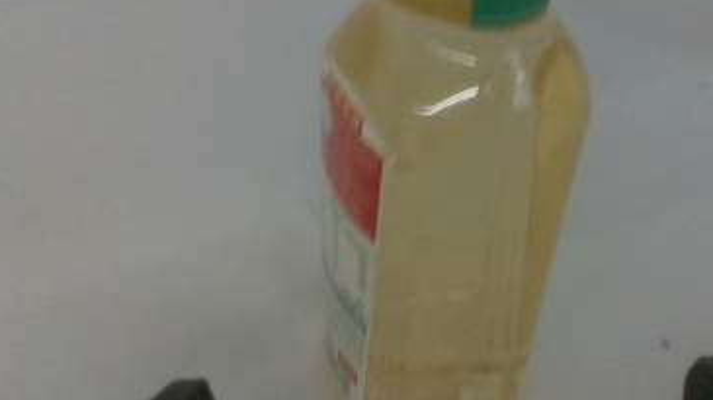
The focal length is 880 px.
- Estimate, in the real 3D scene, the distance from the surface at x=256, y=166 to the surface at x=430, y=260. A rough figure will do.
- 199 mm.
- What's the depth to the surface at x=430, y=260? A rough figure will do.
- 240 mm.
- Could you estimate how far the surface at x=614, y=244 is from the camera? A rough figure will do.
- 385 mm.
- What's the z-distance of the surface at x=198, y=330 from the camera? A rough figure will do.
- 339 mm.
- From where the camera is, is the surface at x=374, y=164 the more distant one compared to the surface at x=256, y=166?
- No.
